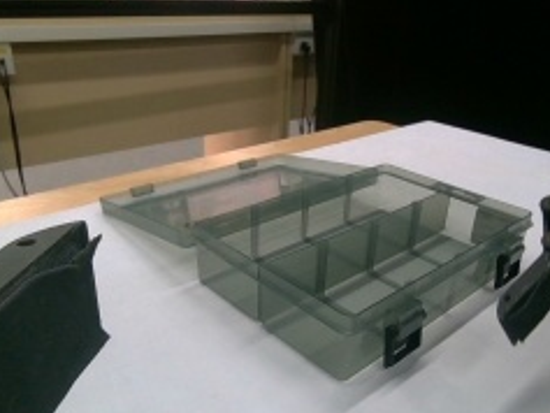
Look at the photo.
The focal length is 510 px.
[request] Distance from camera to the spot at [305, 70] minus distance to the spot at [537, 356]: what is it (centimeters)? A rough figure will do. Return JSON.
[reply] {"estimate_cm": 171}
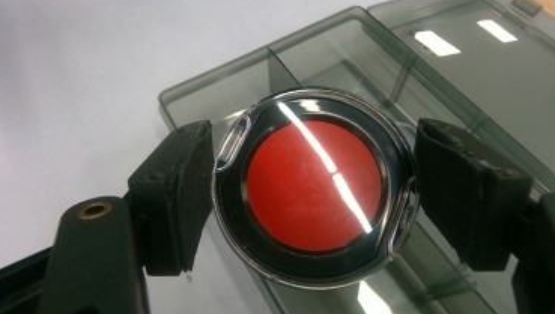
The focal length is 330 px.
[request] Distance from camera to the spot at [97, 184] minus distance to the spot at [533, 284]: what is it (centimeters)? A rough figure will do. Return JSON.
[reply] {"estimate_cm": 12}
